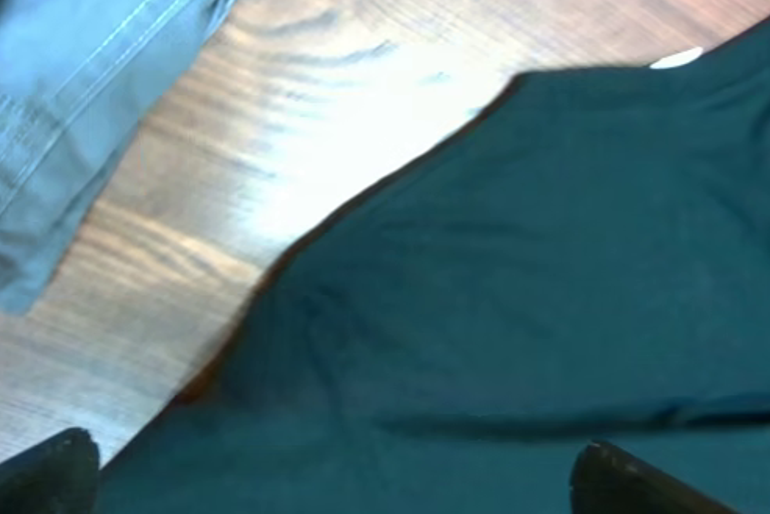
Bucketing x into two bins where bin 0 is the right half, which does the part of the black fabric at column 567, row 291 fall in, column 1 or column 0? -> Column 0.
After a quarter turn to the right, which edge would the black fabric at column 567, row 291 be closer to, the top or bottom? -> Bottom.
